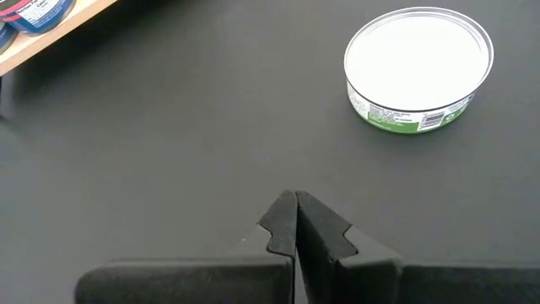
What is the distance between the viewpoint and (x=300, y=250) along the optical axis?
0.088 metres

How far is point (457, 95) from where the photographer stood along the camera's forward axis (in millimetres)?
159

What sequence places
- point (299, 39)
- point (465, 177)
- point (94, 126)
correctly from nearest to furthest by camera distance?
point (465, 177) < point (299, 39) < point (94, 126)

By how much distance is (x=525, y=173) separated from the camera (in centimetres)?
16.0

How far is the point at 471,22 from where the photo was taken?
177 millimetres

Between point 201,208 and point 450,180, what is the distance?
176 mm

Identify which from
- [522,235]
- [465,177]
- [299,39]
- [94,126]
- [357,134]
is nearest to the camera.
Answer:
[522,235]

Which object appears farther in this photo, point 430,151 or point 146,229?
point 146,229

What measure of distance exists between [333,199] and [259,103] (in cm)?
10.8

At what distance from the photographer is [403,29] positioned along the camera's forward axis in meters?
0.190

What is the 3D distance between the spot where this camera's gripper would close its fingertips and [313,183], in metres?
0.090

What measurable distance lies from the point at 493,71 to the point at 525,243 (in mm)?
117

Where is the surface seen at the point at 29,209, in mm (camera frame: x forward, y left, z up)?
(273, 242, -57)

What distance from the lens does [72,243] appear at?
0.239 metres

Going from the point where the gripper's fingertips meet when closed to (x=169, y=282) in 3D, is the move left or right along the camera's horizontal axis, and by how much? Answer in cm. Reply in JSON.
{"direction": "left", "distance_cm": 2.3}

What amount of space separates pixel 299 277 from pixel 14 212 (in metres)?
0.300

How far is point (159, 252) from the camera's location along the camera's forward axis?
210mm

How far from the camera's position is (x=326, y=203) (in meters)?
0.188

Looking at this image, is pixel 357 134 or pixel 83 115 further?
pixel 83 115

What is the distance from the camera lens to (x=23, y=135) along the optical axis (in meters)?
0.333

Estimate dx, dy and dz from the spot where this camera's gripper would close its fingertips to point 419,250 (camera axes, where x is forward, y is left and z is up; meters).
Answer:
(0.051, -0.077, -0.038)

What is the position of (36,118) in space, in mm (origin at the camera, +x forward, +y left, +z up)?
(339, 292, 43)

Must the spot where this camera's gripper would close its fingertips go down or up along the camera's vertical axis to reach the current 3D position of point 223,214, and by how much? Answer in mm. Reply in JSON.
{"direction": "down", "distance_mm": 28}

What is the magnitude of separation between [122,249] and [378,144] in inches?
8.47

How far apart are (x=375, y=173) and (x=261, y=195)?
8.3 cm

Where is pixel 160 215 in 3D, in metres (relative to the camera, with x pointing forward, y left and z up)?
(0.224, 0.090, -0.051)

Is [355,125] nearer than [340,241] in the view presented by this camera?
No
